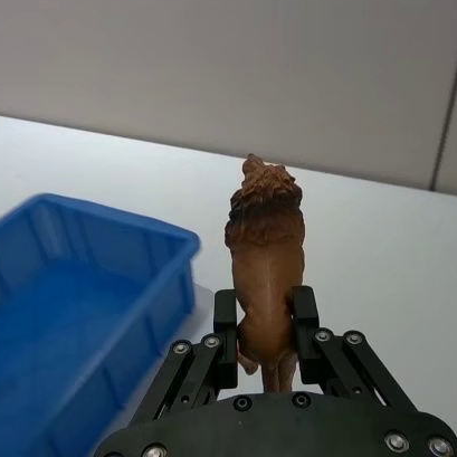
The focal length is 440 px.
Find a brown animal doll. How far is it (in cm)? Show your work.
Pixel: (265, 234)
Opposite edges: (260, 365), (267, 164)
Apparent size = sqrt((267 - 260)^2 + (365 - 164)^2) = 201 px
Actual size ≈ 7.6 cm
Depth = focal length * actual size / apparent size = 440 * 7.6 / 201 = 16.6 cm
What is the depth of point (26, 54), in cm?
65.1
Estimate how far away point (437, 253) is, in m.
0.430
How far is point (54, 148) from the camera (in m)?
0.634
